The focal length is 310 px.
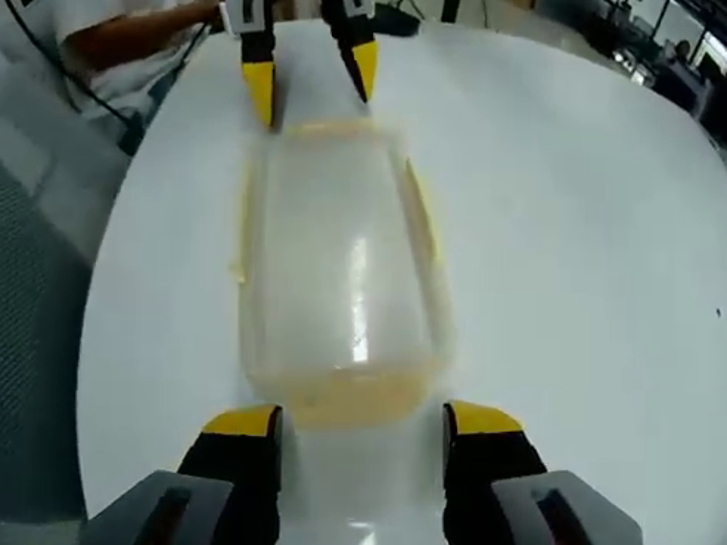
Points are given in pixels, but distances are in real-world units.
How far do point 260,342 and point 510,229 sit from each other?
0.567 ft

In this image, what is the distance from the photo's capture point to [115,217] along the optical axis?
0.187 meters

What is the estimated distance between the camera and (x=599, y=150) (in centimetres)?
24.8

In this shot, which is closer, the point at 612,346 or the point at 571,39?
the point at 612,346

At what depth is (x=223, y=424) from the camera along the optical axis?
0.090m

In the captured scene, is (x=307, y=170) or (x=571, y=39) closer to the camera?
(x=307, y=170)

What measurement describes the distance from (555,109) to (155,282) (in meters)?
0.412

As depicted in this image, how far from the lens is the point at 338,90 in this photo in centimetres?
25.2

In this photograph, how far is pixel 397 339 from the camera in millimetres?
162

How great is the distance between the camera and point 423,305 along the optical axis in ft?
0.558

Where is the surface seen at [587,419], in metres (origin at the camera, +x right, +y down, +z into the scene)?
(0.139, 0.093, 0.142)

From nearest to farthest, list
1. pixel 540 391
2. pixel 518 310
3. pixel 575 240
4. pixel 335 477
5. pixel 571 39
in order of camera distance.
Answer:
pixel 335 477
pixel 540 391
pixel 518 310
pixel 575 240
pixel 571 39

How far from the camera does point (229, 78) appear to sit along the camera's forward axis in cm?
26.3

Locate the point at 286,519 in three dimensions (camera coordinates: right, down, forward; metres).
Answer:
(-0.038, 0.126, 0.119)

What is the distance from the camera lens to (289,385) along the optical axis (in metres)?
0.149

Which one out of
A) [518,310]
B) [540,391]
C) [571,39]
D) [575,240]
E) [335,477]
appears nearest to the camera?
[335,477]

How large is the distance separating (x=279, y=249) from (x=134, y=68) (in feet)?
1.963

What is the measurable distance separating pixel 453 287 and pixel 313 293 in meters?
0.080

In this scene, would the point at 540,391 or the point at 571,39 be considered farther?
the point at 571,39

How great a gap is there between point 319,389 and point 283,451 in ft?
0.125

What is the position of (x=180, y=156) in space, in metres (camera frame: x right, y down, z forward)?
(-0.150, -0.094, 0.212)

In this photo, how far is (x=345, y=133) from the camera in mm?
225

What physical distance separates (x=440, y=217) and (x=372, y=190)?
0.048 meters
